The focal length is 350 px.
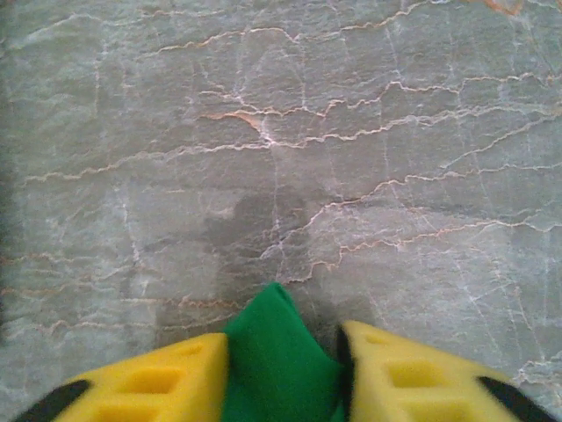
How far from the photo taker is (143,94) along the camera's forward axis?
100 millimetres

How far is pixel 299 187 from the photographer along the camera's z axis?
10.1cm

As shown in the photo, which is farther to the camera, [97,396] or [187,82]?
[187,82]

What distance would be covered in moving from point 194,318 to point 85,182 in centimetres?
4.9

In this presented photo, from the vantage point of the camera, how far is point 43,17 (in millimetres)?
99

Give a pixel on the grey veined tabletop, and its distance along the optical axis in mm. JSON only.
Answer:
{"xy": [263, 220], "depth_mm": 99}

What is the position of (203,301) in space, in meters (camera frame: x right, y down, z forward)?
(-0.021, 0.025, 0.097)

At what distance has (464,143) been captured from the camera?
10.4 centimetres

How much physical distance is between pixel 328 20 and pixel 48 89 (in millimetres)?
85

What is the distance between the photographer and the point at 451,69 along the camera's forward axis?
105mm

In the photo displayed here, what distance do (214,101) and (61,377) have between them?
0.288 feet

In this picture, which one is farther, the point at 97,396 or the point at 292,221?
the point at 292,221

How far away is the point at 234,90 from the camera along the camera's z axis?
101 millimetres

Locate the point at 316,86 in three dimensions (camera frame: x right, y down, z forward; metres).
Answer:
(0.012, -0.037, 0.103)

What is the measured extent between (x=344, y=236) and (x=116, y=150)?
0.070 metres

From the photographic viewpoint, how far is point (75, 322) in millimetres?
95

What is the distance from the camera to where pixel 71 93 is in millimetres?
99
